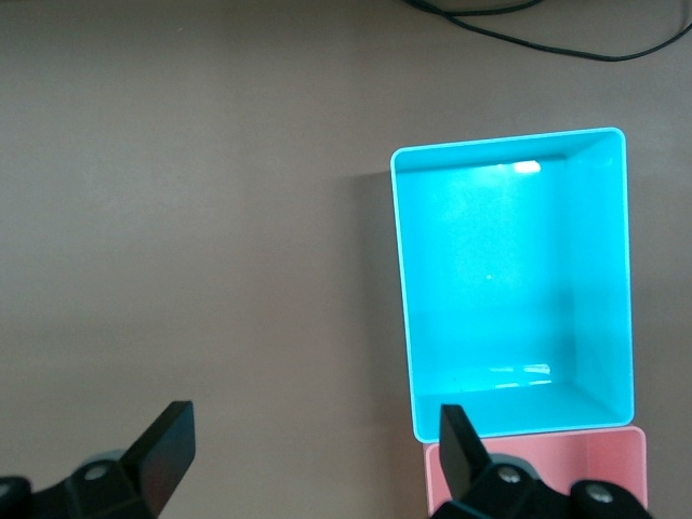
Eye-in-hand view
**Question:** Quick one: depth of pixel <268, 101> (m)?
**Answer:** About 0.525 m

**Question:** Please tell me the depth of pixel <244, 302> as seen from the camera. Report lengths in m.
**Answer:** About 0.550 m

**Question:** Estimate the camera's range to pixel <422, 368>. Report lengths in m.
**Answer:** About 0.543 m

**Question:** Work out how far pixel <511, 449> is from the camera's viewpoint. Report lengths in m.
**Answer:** About 0.552 m

**Question:** Depth of pixel <572, 453> from the viewer (m)?
**Answer:** About 0.552 m

